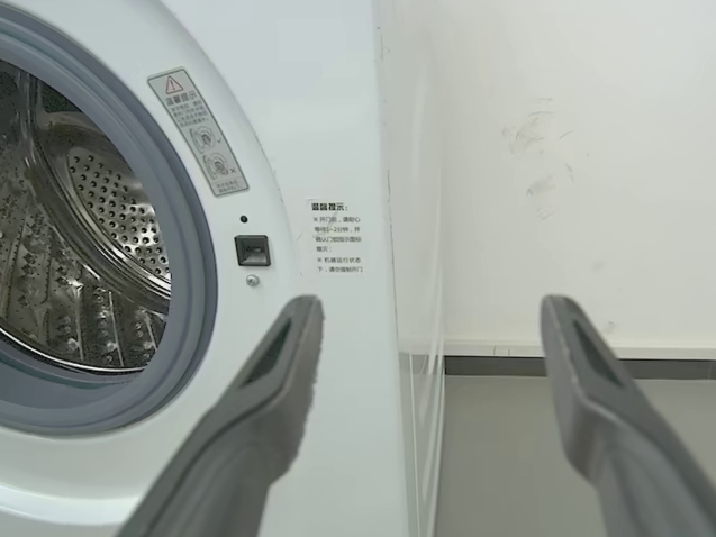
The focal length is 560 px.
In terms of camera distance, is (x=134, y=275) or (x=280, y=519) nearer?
(x=280, y=519)

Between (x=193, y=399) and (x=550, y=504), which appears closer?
(x=193, y=399)

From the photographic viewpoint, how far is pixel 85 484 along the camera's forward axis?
522 mm

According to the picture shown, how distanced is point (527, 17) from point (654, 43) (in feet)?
0.654

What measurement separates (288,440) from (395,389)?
1.027ft

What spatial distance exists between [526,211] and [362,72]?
685 mm

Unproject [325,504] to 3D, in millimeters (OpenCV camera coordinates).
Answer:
(-26, 191, 450)

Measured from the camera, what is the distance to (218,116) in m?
0.363

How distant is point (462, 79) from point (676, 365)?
0.650m

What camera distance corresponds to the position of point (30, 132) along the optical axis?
812 millimetres

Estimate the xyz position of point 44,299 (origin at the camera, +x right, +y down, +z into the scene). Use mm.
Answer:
(-384, 38, 728)

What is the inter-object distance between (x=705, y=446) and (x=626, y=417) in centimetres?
92.6

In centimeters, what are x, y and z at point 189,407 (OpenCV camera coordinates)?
(-13.5, 11.2, 46.4)

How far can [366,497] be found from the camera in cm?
43.9

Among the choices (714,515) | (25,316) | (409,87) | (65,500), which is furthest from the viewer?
(25,316)

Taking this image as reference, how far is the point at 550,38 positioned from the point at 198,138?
0.669 m

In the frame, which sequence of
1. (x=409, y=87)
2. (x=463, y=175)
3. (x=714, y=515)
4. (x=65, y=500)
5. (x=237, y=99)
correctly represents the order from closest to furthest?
(x=714, y=515) → (x=237, y=99) → (x=409, y=87) → (x=65, y=500) → (x=463, y=175)

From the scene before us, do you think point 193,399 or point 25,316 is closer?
point 193,399

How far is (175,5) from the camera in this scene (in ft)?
1.064

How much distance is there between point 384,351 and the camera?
38.3 cm

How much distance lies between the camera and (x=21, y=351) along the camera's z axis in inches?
23.25

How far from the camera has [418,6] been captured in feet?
1.583

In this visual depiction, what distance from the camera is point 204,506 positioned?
71 millimetres
